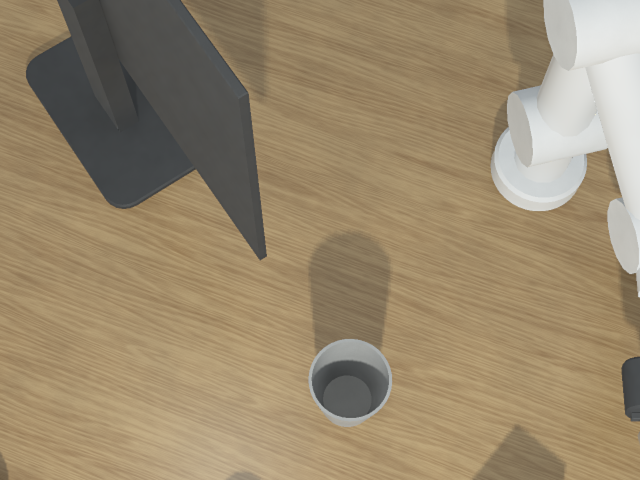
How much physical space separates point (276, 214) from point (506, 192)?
0.254 meters

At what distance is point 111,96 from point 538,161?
44.9cm

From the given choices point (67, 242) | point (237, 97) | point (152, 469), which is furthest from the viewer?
point (67, 242)

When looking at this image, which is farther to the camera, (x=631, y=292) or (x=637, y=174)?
(x=631, y=292)

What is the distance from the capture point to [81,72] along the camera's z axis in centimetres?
131.9

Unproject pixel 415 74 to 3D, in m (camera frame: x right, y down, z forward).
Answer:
(0.110, -0.191, 1.333)

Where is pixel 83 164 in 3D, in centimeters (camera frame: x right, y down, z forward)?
(-26.3, -8.4, 128.3)

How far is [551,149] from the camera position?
1.142m

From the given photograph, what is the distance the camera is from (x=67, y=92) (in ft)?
4.299

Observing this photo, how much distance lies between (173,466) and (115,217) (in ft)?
0.927

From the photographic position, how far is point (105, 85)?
1.189 m

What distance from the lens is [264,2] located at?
4.469 ft

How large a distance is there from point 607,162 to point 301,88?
357mm

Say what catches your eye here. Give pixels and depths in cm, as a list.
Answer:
- monitor [132, 128]: 129.6 cm

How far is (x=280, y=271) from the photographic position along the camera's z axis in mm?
1253

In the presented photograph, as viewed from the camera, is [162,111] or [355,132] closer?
[162,111]

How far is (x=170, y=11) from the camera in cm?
80.5

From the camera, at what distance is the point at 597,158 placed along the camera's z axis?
1.300 m
